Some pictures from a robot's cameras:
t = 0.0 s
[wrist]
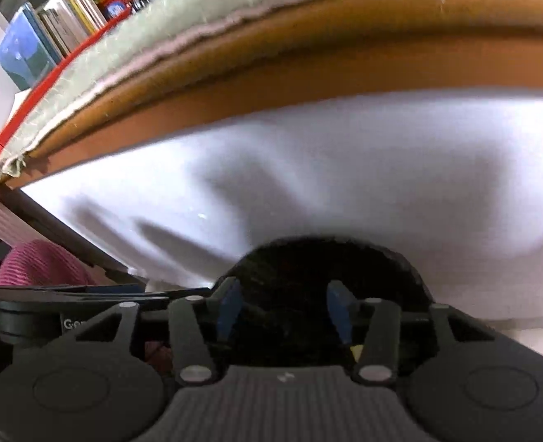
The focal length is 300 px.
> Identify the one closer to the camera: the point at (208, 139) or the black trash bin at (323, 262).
Closer: the point at (208, 139)
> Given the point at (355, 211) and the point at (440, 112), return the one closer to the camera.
The point at (440, 112) sits closer.
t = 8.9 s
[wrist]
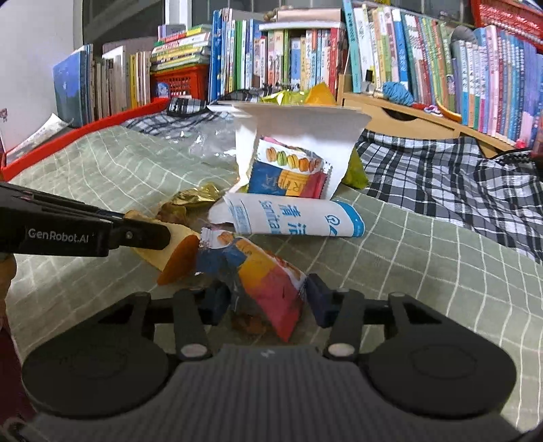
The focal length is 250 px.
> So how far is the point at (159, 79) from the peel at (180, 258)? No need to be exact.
Roughly 723 mm.
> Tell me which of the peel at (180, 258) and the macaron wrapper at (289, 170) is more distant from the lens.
Looks like the macaron wrapper.
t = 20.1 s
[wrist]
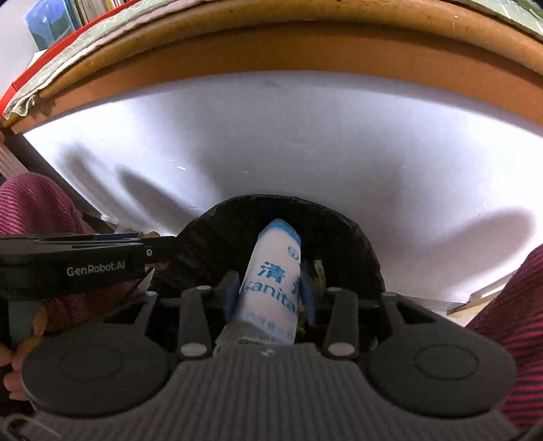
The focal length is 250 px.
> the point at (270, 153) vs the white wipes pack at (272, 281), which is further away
It's the point at (270, 153).
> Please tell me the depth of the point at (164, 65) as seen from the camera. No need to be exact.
Its depth is about 183 mm.
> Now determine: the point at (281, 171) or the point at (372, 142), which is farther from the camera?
The point at (281, 171), I'd say.
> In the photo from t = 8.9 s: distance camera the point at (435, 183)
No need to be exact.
Its depth is about 310 mm.
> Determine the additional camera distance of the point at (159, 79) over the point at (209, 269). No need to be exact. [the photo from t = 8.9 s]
The point at (159, 79) is 533 mm farther back.
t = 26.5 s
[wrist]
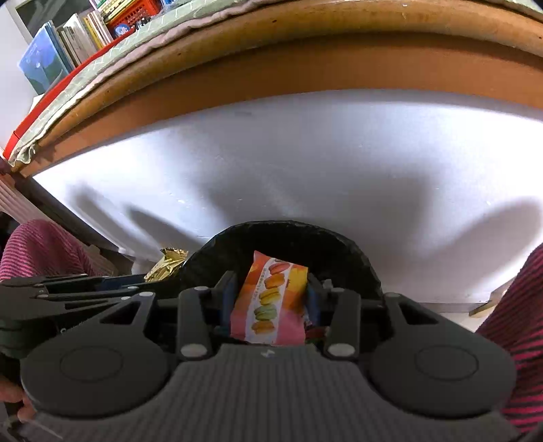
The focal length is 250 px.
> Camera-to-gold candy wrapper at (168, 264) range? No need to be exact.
I'd estimate 192 mm.
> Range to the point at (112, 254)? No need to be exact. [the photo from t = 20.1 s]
111 mm, roughly.
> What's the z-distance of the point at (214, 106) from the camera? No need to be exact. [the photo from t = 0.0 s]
The point at (214, 106) sits about 200 mm away.
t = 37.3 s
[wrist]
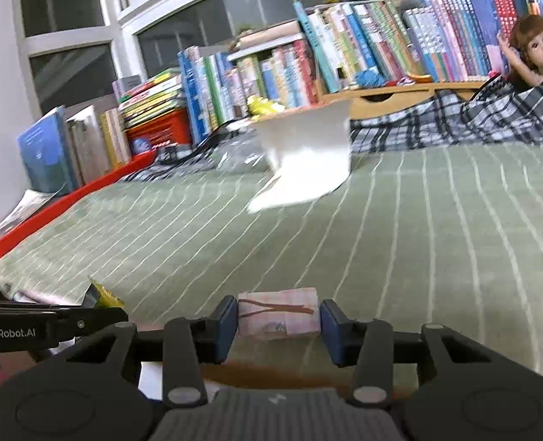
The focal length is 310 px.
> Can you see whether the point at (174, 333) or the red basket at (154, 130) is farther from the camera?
The red basket at (154, 130), it's more distant.
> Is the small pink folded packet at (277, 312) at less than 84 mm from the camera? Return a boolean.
False
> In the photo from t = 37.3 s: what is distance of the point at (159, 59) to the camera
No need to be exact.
About 1100 mm.
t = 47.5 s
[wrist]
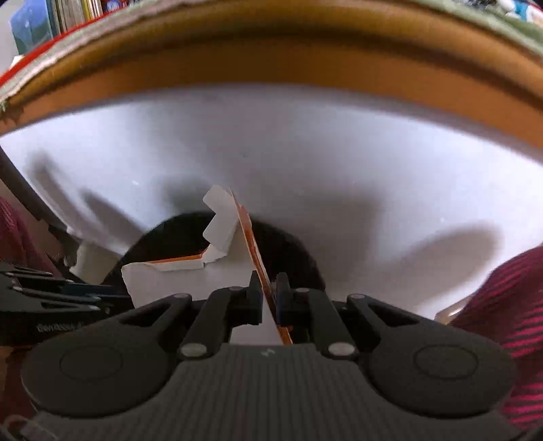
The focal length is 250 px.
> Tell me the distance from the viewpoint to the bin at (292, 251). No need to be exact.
286 mm, roughly.
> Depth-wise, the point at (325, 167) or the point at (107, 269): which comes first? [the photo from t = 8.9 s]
The point at (107, 269), I think.
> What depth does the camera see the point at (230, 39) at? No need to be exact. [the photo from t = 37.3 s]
Looks like 972 mm.
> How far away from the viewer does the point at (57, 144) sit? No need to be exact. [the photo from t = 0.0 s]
Maybe 293 mm.
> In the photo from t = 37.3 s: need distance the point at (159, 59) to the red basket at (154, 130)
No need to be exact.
It's about 479 mm.
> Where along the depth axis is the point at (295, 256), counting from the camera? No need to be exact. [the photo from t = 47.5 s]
Roughly 286 mm from the viewpoint.
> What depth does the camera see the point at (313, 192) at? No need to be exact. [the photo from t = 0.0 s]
296 mm, roughly.
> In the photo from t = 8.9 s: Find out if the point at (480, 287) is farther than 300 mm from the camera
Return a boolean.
False
